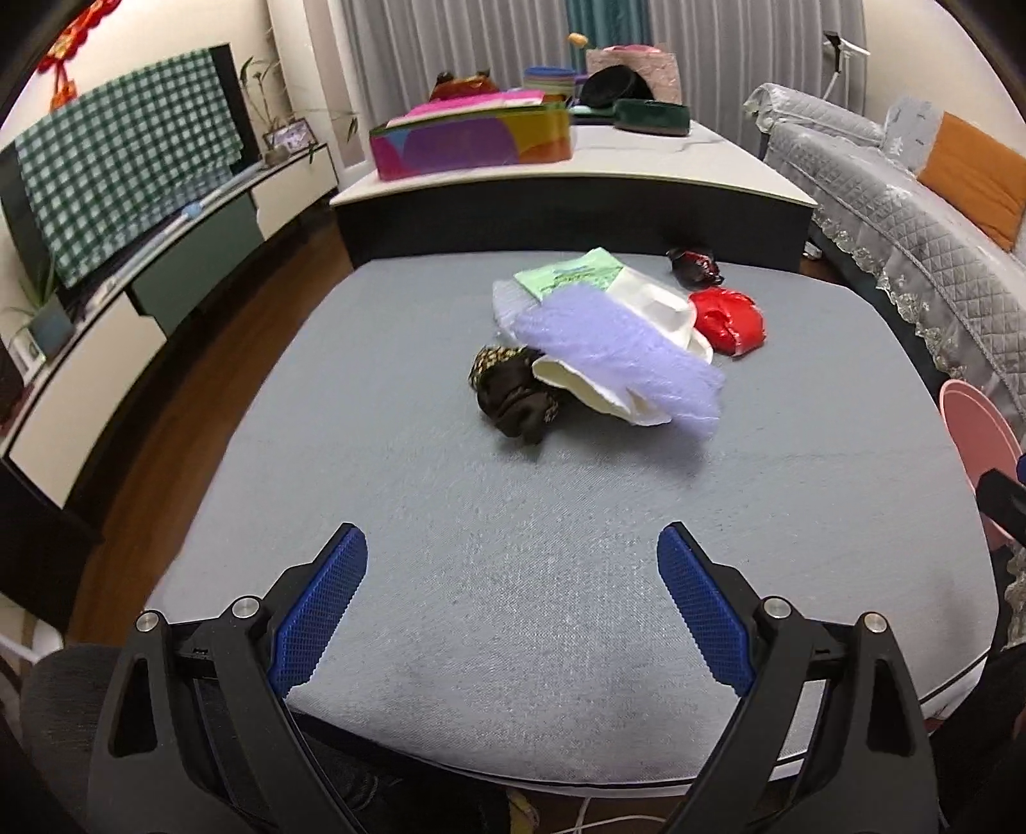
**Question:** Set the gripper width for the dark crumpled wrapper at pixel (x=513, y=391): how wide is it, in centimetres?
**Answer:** 4.5 cm

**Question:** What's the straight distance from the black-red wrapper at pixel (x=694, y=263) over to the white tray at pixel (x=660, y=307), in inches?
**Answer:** 4.9 in

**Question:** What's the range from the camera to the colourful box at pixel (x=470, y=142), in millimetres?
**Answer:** 365 mm

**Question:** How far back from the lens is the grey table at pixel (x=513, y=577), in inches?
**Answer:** 8.1 in

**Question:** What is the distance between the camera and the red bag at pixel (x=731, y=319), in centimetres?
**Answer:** 28.5 cm

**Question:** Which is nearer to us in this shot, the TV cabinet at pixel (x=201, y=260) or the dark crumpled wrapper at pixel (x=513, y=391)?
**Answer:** the dark crumpled wrapper

